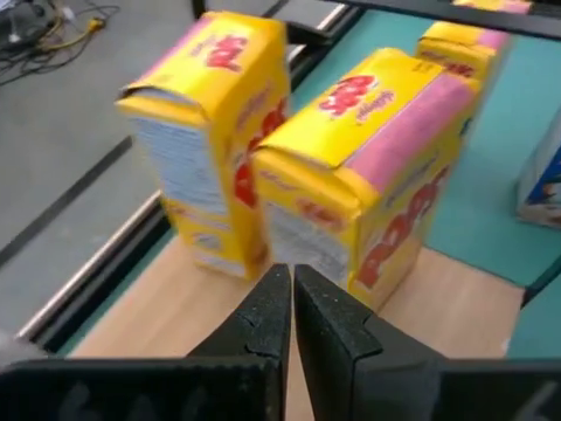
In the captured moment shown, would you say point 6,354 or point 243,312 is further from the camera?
point 6,354

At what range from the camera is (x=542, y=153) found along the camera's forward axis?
10.21 inches

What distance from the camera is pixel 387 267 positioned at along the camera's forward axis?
0.545ft

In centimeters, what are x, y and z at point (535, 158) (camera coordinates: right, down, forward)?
(17.6, -3.6, 27.1)

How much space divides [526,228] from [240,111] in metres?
0.240

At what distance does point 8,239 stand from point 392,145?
1.687 metres

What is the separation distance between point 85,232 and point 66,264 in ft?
0.468

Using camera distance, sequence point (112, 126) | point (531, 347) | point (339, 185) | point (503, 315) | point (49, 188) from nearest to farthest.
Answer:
point (339, 185) < point (503, 315) < point (531, 347) < point (49, 188) < point (112, 126)

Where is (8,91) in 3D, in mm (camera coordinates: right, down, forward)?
(-1538, -672, 2034)

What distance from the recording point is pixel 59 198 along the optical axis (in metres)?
1.502

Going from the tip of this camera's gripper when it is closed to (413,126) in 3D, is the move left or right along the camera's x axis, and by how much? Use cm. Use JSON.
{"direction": "right", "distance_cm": 3.6}

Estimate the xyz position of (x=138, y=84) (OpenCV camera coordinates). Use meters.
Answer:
(-0.053, -0.046, 0.137)

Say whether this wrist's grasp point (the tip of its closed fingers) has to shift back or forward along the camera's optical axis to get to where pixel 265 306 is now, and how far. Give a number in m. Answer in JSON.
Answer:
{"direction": "back", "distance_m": 0.033}

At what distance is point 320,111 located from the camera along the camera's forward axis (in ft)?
0.406

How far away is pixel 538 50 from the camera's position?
1.327 ft

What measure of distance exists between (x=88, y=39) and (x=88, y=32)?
0.253 feet

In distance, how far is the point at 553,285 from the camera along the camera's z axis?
0.256 metres

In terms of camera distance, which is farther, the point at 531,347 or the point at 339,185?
the point at 531,347

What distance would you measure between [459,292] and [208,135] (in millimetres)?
160

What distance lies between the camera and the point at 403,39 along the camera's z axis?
0.442 metres

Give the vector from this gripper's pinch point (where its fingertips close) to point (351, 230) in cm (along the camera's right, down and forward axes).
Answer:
(1.8, -1.4, 0.6)

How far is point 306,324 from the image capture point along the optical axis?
85 mm

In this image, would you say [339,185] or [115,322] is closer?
[339,185]

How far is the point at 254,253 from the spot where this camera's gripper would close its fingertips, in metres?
0.100

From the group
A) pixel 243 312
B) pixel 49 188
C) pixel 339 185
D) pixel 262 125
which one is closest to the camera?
pixel 243 312

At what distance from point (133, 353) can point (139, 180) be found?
1422 millimetres

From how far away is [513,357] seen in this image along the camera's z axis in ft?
0.754
